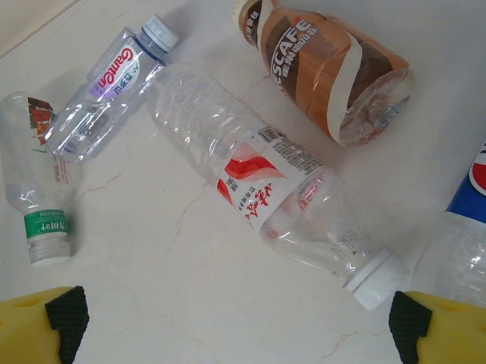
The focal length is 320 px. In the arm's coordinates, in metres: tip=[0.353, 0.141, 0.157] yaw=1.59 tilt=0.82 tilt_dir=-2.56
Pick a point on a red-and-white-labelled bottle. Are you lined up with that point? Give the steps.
Red-and-white-labelled bottle: at (260, 184)
Where the gripper would land if lowered straight down: (341, 276)
Error right in the image ≈ -0.030 m
Error up in the image ≈ 0.056 m
Image right, in the arm's axes = (cos(yaw), sin(yaw)) = (cos(1.59), sin(1.59)) = (-0.019, 1.000)
Image up, in the arm's axes = (-sin(yaw), cos(yaw)) = (-1.000, -0.019)
Move = error right × image right + error up × image up = -0.030 × (-0.019, 1.000) + 0.056 × (-1.000, -0.019) = (-0.055, -0.031) m
Target = tip + move = (0.353, 0.141) + (-0.055, -0.031) = (0.298, 0.110) m
Length of the move = √((-0.055)² + (-0.031)²) = 0.063 m
Lined up (within 0.02 m)? 0.063 ≥ 0.02, so no
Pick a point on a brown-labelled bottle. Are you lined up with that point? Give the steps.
Brown-labelled bottle: at (324, 65)
Where the gripper would land if lowered straight down: (341, 276)
Error right in the image ≈ 0.010 m (measured parallel to the ground, though from here the point appears left of the landing spot)
Error up in the image ≈ 0.123 m
Image right, in the arm's axes = (cos(yaw), sin(yaw)) = (cos(1.59), sin(1.59)) = (-0.019, 1.000)
Image up, in the arm's axes = (-sin(yaw), cos(yaw)) = (-1.000, -0.019)
Move = error right × image right + error up × image up = 0.010 × (-0.019, 1.000) + 0.123 × (-1.000, -0.019) = (-0.123, 0.008) m
Target = tip + move = (0.353, 0.141) + (-0.123, 0.008) = (0.230, 0.149) m
Length of the move = √((-0.123)² + 0.008²) = 0.123 m
Lined up (within 0.02 m)? 0.123 ≥ 0.02, so no
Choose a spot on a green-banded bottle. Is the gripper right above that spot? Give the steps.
Green-banded bottle: at (32, 180)
Where the gripper would land if lowered straight down: (341, 276)
Error right in the image ≈ -0.317 m
Error up in the image ≈ 0.095 m
Image right, in the arm's axes = (cos(yaw), sin(yaw)) = (cos(1.59), sin(1.59)) = (-0.019, 1.000)
Image up, in the arm's axes = (-sin(yaw), cos(yaw)) = (-1.000, -0.019)
Move = error right × image right + error up × image up = -0.317 × (-0.019, 1.000) + 0.095 × (-1.000, -0.019) = (-0.089, -0.319) m
Target = tip + move = (0.353, 0.141) + (-0.089, -0.319) = (0.264, -0.178) m
Length of the move = √((-0.089)² + (-0.319)²) = 0.331 m
Lined up (within 0.02 m)? 0.331 ≥ 0.02, so no
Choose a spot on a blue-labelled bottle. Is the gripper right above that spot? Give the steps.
Blue-labelled bottle: at (468, 241)
Where the gripper would land if lowered straight down: (341, 276)
Error right in the image ≈ 0.068 m
Error up in the image ≈ 0.021 m
Image right, in the arm's axes = (cos(yaw), sin(yaw)) = (cos(1.59), sin(1.59)) = (-0.019, 1.000)
Image up, in the arm's axes = (-sin(yaw), cos(yaw)) = (-1.000, -0.019)
Move = error right × image right + error up × image up = 0.068 × (-0.019, 1.000) + 0.021 × (-1.000, -0.019) = (-0.022, 0.068) m
Target = tip + move = (0.353, 0.141) + (-0.022, 0.068) = (0.331, 0.209) m
Length of the move = √((-0.022)² + 0.068²) = 0.071 m
Lined up (within 0.02 m)? 0.071 ≥ 0.02, so no
